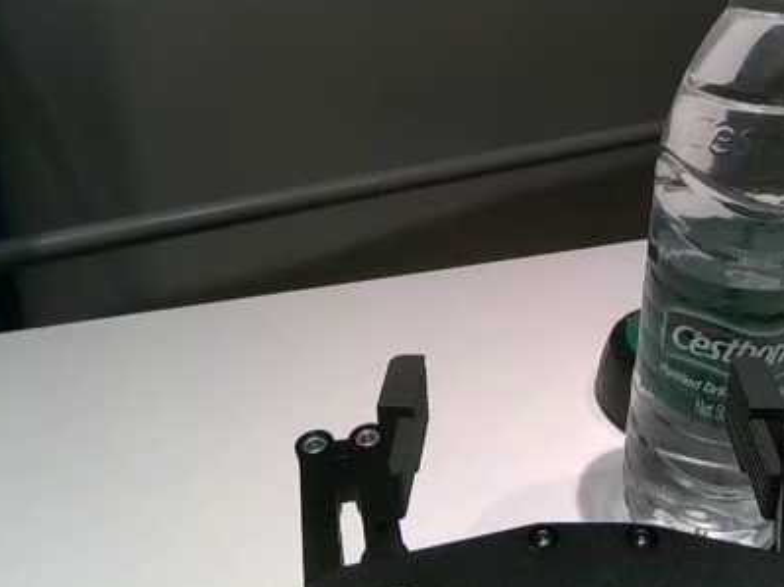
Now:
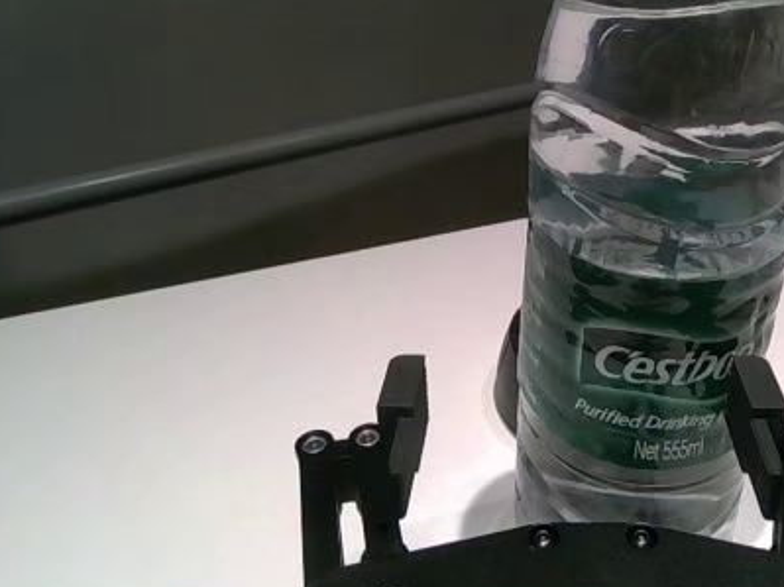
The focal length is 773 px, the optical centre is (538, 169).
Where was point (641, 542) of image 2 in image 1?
on the gripper
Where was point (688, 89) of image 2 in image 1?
[764, 163]
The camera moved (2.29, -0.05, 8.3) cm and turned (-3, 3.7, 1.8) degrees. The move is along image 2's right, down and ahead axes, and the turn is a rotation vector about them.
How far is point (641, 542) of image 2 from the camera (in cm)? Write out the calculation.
Match in image 1: it moves with the camera, so can't triangulate
Depth ≈ 11.0 cm
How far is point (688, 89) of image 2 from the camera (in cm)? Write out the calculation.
Match in image 1: (764, 163)
Lens distortion: small
With the camera's turn undone = (764, 163) rotated by (3, -3.7, -1.8) degrees = (710, 117)
Shift in y = 117 - 89 = 28 px
Pixels from centre = 117 - 169 = -52 px
Depth = (focal length × move down - pixels from centre × move ahead) / shift = (773 × (-0.05) - (-52) × 8.3) / 28 = (-38.65 - (-431.6)) / 28 = 392.95 / 28 = 14.0 cm
